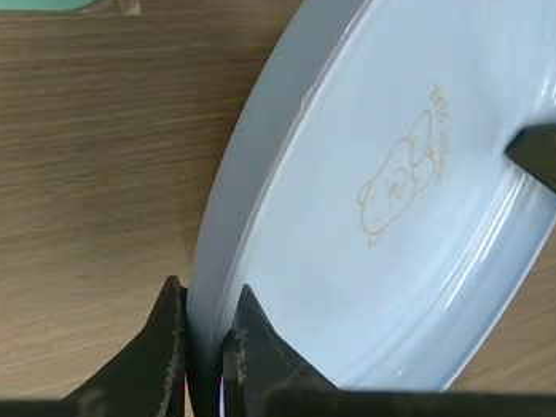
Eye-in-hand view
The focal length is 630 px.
Relative to the spot at (317, 61), the spot at (163, 266) is further back by 211 mm.
The z-distance from the camera to the spot at (276, 128) is 104 mm.
distance from the spot at (260, 292) to the spot at (10, 311) is roughly 169 mm
From where the picture was taken, the spot at (128, 204) is about 300 mm away.
The spot at (61, 32) is at a depth of 276 mm.
The camera is separated from the spot at (260, 292) by 155 mm.
In this image, the depth of the spot at (10, 311) is roughly 274 mm.
distance from the spot at (317, 61) to the spot at (276, 128) is roughly 13 mm
